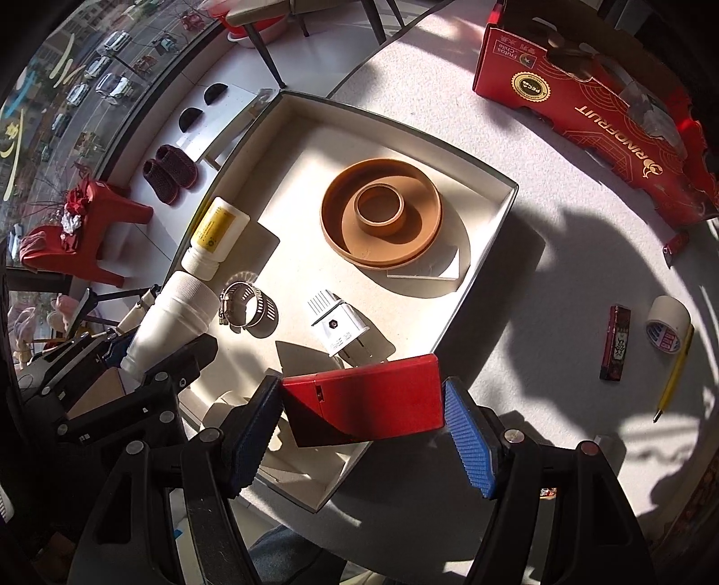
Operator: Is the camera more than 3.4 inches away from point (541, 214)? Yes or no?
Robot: yes
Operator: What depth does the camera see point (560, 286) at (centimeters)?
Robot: Looks like 18.2 centimeters.
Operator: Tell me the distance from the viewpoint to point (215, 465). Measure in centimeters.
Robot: Somewhere near 6.2 centimeters.
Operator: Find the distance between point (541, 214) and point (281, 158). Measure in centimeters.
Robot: Straight line: 22.5 centimeters.
